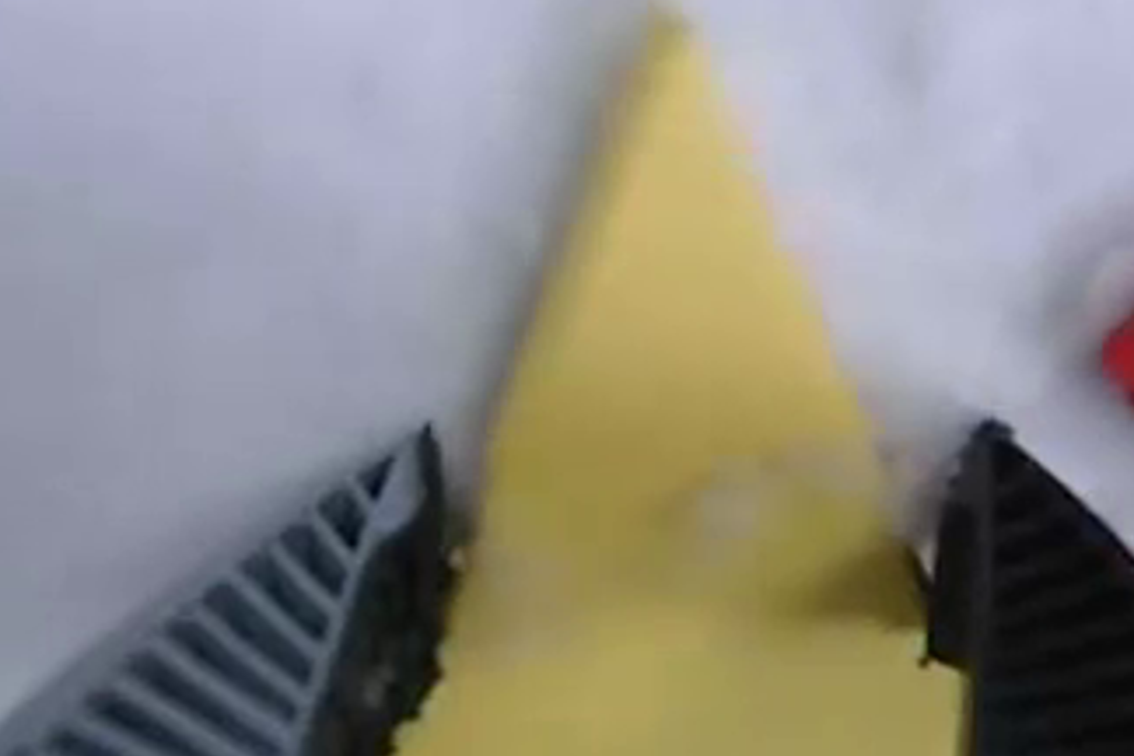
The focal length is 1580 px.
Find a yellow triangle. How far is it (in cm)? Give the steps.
Pixel: (687, 708)
Endpoints: (482, 527), (916, 662)
Size in pixels = √((916 - 482)² + (662 - 527)²) = 455 px
Actual size ≈ 3.6 cm
Distance = focal length × actual size / size in pixels = 1580 × 3.6 / 455 = 12.5 cm
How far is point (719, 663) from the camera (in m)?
0.124
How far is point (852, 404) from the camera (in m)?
0.118
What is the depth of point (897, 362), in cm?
11.9
